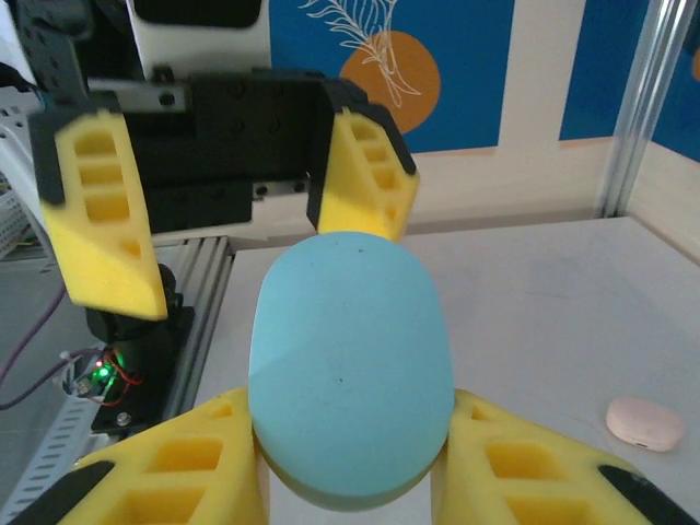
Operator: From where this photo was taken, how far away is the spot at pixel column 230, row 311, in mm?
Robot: 609mm
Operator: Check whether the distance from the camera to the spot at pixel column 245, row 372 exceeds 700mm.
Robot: No
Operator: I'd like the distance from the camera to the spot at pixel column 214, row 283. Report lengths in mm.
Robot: 672mm
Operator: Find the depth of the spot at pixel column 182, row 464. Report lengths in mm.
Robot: 71mm
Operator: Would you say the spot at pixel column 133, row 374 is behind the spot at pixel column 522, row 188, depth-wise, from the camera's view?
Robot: No
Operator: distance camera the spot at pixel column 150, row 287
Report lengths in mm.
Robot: 110mm
